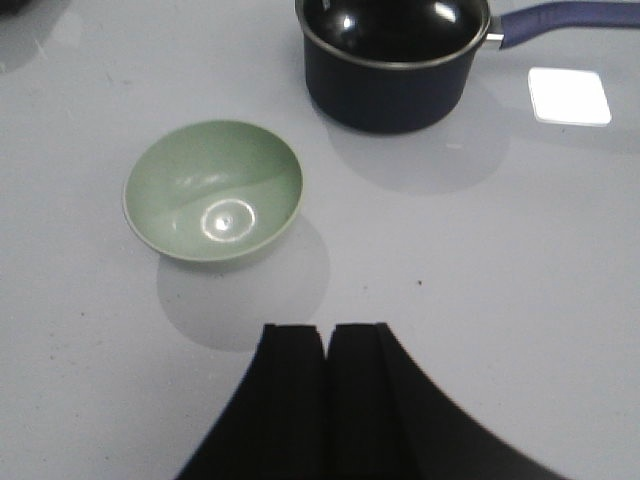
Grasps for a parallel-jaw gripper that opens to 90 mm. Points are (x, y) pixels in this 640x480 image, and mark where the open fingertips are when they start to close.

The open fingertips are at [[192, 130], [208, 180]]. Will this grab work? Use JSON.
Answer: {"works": true}

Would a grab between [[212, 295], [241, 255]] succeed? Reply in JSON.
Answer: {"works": false, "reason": "off_balance"}

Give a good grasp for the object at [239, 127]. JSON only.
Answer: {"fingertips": [[189, 300], [194, 241]]}

